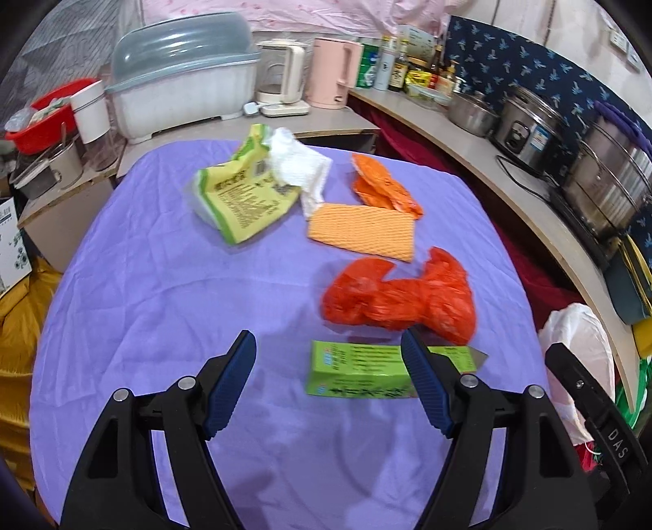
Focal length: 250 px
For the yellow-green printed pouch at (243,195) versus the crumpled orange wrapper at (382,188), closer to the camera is the yellow-green printed pouch.
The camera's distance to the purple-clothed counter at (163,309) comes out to 8 inches.
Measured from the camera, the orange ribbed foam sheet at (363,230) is 12 inches away.
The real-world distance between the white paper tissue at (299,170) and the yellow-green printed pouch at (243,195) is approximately 3 inches.
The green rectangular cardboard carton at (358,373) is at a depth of 7 inches.
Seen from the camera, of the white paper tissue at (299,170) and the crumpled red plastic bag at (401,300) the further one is the white paper tissue.
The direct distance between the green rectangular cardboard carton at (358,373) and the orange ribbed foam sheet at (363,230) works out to 7 inches.
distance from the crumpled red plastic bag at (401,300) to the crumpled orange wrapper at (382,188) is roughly 7 inches
